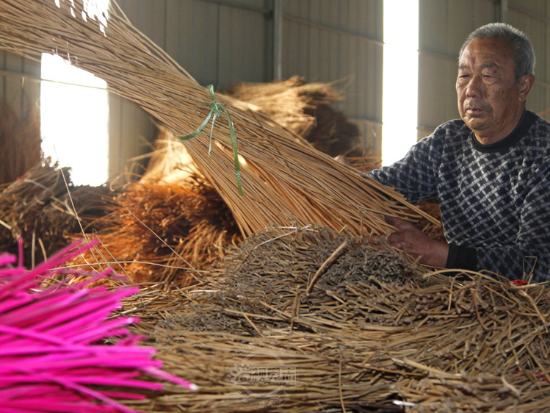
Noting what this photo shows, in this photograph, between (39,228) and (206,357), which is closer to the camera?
(206,357)

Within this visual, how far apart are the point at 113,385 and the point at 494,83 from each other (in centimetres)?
140

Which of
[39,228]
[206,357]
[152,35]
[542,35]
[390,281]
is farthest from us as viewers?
[542,35]

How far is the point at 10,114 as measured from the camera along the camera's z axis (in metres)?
5.35

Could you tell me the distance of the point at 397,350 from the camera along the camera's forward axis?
950 millimetres

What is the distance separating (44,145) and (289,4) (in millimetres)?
3572

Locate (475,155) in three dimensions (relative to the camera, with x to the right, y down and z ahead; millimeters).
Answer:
(568, -145, 1850)

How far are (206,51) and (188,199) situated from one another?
15.2 feet

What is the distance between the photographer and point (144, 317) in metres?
1.17

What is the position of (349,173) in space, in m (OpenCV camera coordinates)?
(0.21, -0.09, 1.78)

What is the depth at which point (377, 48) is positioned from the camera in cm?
874

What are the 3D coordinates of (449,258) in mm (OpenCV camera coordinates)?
(420, 125, 1576)

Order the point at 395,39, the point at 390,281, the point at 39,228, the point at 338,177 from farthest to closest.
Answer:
1. the point at 395,39
2. the point at 39,228
3. the point at 338,177
4. the point at 390,281

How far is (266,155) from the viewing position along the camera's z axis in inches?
67.5

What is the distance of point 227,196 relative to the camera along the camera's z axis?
1.83 metres

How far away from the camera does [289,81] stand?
5385mm

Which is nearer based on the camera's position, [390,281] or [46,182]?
[390,281]

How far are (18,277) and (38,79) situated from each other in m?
5.71

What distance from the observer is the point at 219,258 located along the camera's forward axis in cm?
232

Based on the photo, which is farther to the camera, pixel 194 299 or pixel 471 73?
pixel 471 73

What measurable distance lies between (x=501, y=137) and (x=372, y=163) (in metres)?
1.13

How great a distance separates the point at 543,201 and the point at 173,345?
1119mm

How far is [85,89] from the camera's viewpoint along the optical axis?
20.1ft
